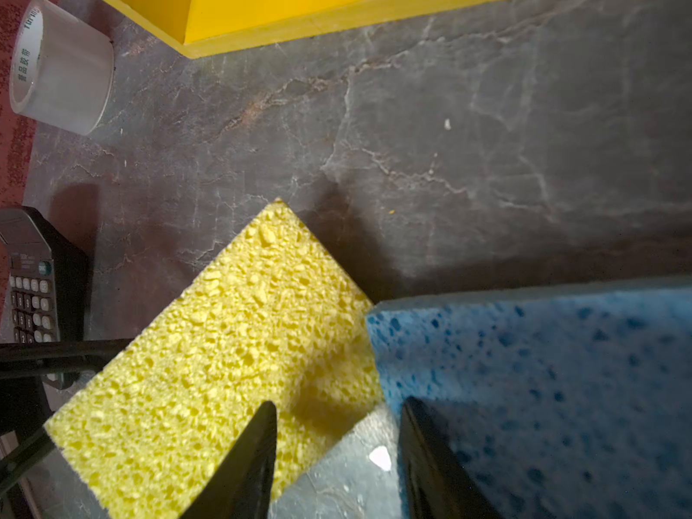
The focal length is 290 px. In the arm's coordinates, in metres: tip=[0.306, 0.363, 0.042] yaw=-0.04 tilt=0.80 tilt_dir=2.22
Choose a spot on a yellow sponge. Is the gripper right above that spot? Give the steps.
Yellow sponge: pixel (260, 336)
Spot straight below the gripper: (341, 411)
Gap right in the picture ≈ -0.026 m
Gap up in the picture ≈ 0.023 m
Picture right, in the arm's axes = (cos(yaw), sin(yaw)) = (cos(-0.04), sin(-0.04)) = (0.999, -0.040)
Picture up, in the arm's axes = (-sin(yaw), cos(yaw)) = (0.040, 0.999)
Move = gap right · picture right + gap up · picture up = -0.026 · (0.999, -0.040) + 0.023 · (0.040, 0.999) = (-0.025, 0.024) m
Target = tip + move = (0.306, 0.363) + (-0.025, 0.024) = (0.281, 0.387) m
Length of the move = √((-0.025)² + 0.024²) = 0.035 m
Lined up (within 0.02 m)? 0.035 ≥ 0.02, so no
